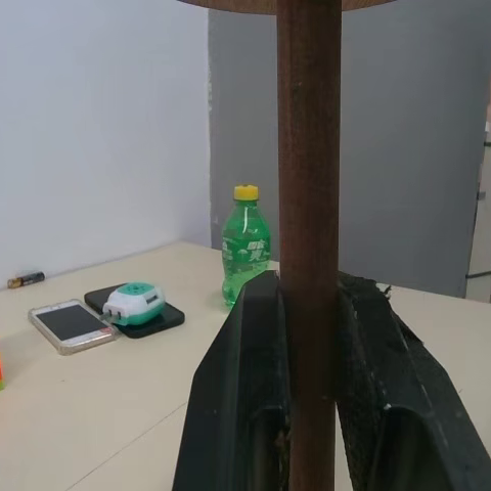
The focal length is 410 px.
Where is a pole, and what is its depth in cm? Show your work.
Location: (308, 23)
Edges: (280, 245), (337, 245)
Size in pixels = 337 - 280 = 57 px
Real size ~ 1.1 cm
Distance = focal length * real size / size in pixels = 410 * 1.1 / 57 = 7.9 cm
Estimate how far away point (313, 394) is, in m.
0.09
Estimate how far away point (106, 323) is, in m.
0.46
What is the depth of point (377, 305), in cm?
7.7
